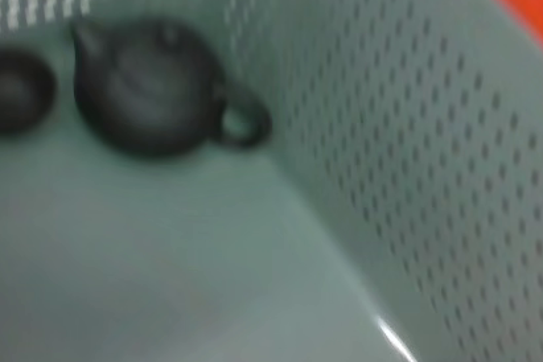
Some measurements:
Input: Can you estimate how wide the dark teapot actually is? No need to be exact.
Output: 86 mm
